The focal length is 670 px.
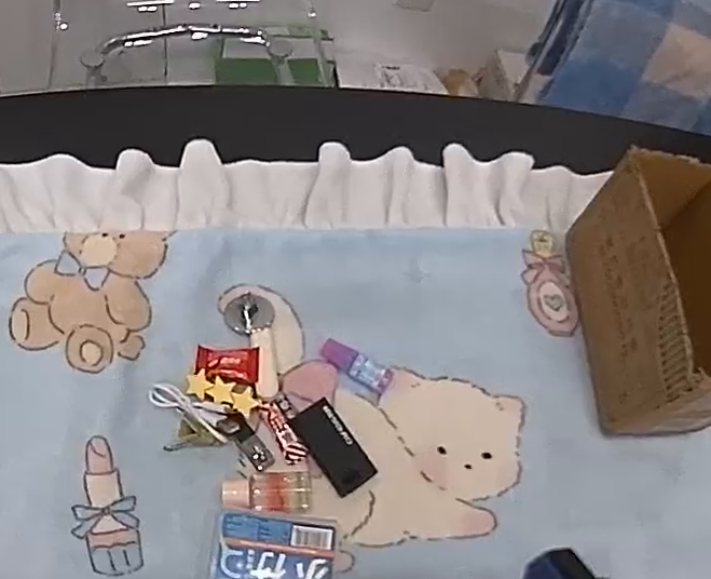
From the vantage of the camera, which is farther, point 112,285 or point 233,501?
point 112,285

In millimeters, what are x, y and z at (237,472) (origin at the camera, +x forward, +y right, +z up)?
(451, -82, -129)

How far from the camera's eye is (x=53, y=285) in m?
0.485

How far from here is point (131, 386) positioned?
18.23 inches

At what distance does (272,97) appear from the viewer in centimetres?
65.0

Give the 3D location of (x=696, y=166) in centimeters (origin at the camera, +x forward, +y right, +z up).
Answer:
(51.5, 29.8, 11.1)

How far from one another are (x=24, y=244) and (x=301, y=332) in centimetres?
24.1

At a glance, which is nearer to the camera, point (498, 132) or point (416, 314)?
point (416, 314)

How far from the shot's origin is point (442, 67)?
1.633m

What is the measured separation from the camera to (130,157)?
0.542 metres

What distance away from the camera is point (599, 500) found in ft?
1.616

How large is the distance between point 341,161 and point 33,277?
284 millimetres

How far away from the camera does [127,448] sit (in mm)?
439

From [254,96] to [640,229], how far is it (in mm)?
388

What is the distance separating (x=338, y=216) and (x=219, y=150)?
132 millimetres

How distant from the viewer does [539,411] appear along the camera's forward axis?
0.522m

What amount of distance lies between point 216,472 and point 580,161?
0.504m

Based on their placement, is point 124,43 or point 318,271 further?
point 124,43

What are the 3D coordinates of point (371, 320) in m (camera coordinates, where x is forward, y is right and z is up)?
(0.534, 0.013, -0.024)

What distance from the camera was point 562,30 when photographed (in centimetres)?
86.7

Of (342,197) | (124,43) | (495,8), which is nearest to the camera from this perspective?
(342,197)

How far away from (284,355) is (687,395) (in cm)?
30.3

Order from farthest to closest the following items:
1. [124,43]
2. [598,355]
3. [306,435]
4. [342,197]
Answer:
[124,43], [342,197], [598,355], [306,435]
